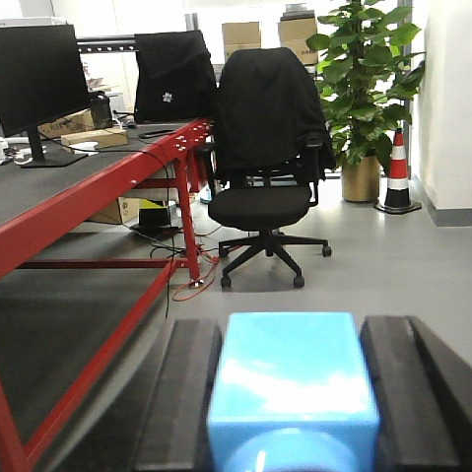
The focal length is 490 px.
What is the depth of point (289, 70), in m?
2.428
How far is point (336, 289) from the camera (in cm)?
226.3
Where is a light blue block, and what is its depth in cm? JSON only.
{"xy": [294, 378], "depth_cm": 8.6}
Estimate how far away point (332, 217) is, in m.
3.106
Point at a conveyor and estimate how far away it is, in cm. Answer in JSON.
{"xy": [23, 192], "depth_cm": 141.7}
